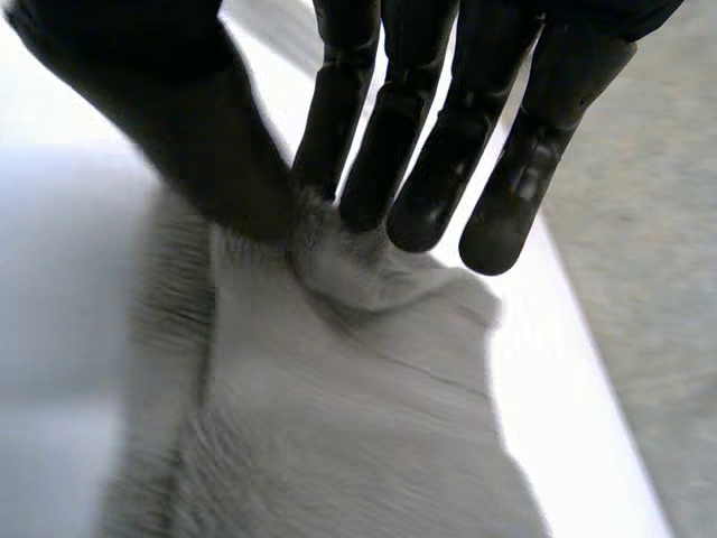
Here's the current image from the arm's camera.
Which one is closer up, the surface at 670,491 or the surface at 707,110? the surface at 670,491
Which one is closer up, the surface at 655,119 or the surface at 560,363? the surface at 560,363
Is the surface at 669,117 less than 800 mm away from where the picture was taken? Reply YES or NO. YES
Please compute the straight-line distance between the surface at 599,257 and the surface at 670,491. 289 mm
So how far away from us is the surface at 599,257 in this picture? 606 mm
